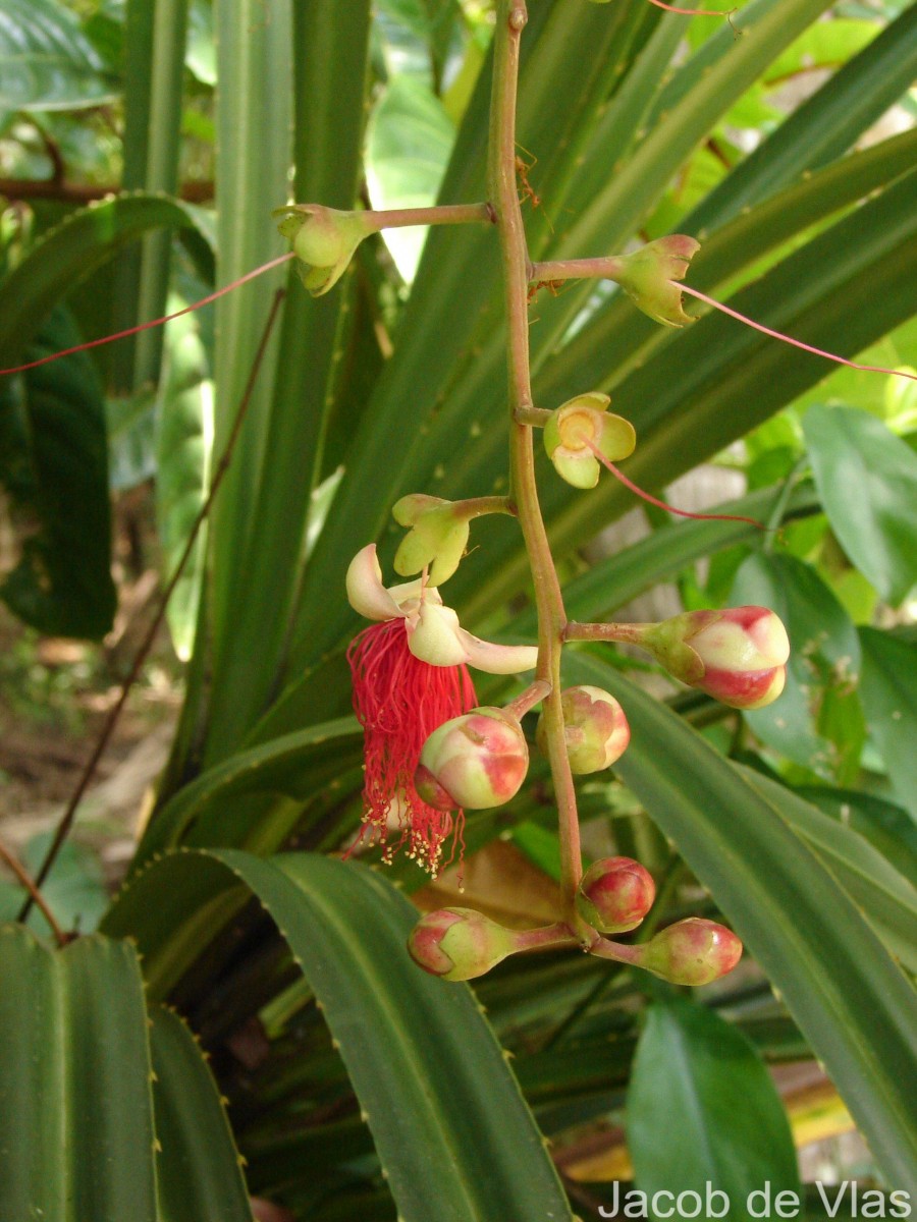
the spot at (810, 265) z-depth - 34 cm
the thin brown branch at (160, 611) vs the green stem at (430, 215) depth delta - 14 cm
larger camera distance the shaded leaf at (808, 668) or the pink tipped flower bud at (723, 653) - the shaded leaf
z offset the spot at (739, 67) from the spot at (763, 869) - 8 cm
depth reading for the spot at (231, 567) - 43 cm
